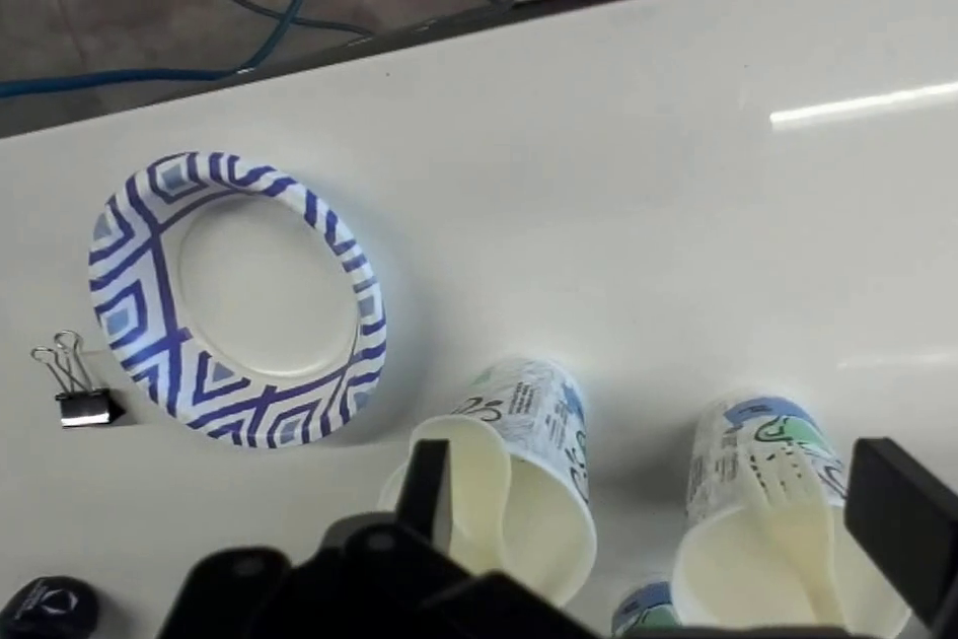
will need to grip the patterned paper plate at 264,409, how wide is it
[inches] It measures about 6.0 in.
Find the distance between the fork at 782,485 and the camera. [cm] It's roughly 26.7 cm from the lens.
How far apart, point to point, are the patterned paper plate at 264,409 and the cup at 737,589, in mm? ~250 mm
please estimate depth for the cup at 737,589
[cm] Roughly 30.4 cm.
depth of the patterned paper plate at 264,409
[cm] The patterned paper plate at 264,409 sits about 39.2 cm away.
